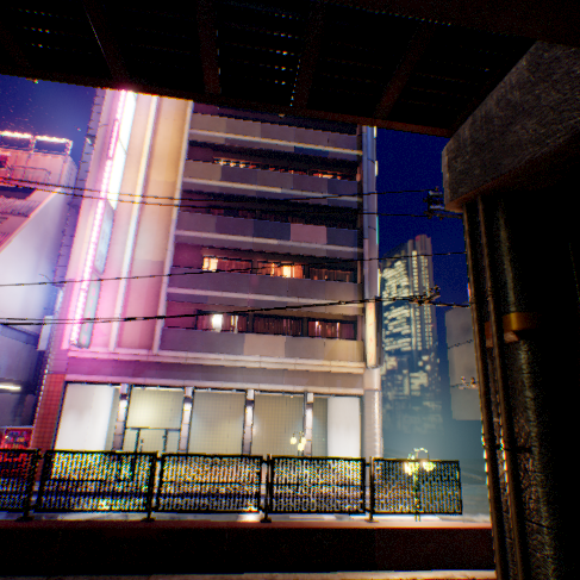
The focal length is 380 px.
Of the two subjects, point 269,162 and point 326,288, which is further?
point 269,162

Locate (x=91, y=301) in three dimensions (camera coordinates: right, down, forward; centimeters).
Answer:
(-898, 55, 1729)

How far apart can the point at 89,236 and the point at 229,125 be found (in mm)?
9919

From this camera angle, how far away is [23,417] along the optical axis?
2097cm

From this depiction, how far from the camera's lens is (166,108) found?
22.3 metres

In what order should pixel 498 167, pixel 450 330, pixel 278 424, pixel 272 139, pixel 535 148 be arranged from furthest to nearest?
pixel 450 330 > pixel 278 424 > pixel 272 139 > pixel 498 167 > pixel 535 148

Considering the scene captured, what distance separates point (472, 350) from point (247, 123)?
21.5 m

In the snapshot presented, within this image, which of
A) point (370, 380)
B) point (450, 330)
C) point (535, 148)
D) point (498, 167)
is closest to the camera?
point (535, 148)

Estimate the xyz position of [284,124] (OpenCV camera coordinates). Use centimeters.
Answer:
(-38, -1054, 2470)

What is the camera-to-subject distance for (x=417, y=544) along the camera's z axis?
7.63 m

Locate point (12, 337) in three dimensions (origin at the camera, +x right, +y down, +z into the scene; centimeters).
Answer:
(-1525, 264, 2105)

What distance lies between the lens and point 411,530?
7696mm

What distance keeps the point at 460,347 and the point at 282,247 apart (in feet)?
55.5

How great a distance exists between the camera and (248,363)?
18.5 metres

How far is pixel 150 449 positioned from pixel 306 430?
1142cm

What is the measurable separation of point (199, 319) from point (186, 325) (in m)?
0.82

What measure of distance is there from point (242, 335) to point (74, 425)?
30.7 ft

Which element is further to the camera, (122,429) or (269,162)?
(269,162)

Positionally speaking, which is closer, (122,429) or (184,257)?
(122,429)

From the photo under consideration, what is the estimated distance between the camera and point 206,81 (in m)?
7.57

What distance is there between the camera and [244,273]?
2156 cm

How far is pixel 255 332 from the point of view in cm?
2060

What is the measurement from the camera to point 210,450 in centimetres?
2396
